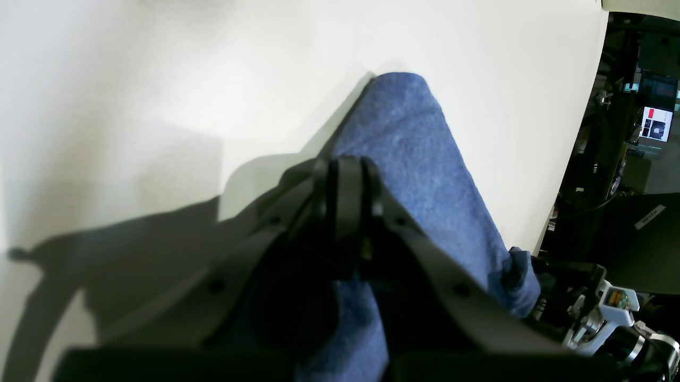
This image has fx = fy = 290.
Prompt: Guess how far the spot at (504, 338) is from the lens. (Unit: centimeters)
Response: 5 centimeters

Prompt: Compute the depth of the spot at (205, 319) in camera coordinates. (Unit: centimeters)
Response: 5 centimeters

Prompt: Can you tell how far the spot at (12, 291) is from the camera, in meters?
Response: 0.07 meters

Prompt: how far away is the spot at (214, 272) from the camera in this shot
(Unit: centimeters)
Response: 6 centimeters

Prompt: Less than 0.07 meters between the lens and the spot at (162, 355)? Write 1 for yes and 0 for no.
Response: 1

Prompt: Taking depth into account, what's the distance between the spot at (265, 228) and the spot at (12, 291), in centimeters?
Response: 7 centimeters

